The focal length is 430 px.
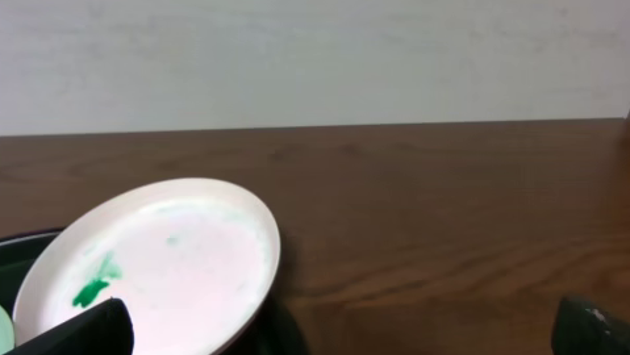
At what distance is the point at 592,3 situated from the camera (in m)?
0.520

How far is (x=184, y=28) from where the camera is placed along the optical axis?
520 millimetres

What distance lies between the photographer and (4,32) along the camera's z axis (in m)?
0.518

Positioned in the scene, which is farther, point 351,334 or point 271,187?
point 271,187

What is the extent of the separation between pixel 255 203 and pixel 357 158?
204 millimetres

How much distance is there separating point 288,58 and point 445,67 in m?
0.206

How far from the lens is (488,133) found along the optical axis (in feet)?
1.865

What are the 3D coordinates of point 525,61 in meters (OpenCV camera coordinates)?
(0.281, -0.155, 0.555)

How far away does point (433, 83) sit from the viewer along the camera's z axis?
567 mm

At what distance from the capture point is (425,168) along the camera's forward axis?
0.494 m

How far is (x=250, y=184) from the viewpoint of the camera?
47.2cm

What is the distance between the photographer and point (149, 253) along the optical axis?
34.4 centimetres

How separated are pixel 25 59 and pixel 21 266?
299mm

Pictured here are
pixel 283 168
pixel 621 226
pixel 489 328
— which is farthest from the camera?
pixel 283 168

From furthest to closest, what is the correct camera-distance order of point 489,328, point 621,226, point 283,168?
point 283,168, point 621,226, point 489,328

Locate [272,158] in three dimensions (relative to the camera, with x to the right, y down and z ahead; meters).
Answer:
(-0.050, -0.023, 0.521)

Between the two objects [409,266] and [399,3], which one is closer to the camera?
[409,266]

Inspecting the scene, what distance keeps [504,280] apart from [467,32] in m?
0.333

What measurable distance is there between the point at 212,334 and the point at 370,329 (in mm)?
109

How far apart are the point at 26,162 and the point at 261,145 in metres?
0.282

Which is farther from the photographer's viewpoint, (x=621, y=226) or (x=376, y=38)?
(x=376, y=38)

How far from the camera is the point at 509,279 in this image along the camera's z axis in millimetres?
341

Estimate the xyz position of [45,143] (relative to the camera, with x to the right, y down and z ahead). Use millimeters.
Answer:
(-352, -44, 570)
